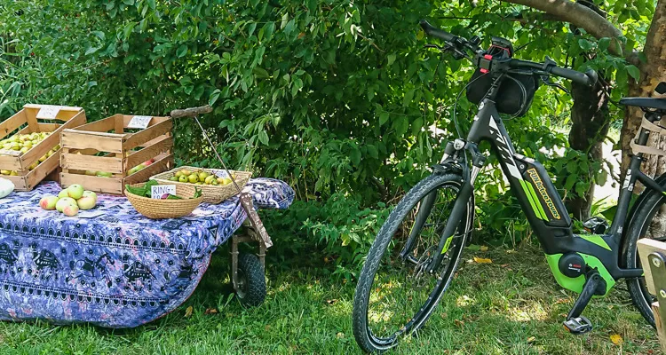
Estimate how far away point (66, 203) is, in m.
3.15
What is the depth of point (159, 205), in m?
3.04
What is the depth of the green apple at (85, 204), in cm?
321.1
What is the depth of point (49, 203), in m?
3.20
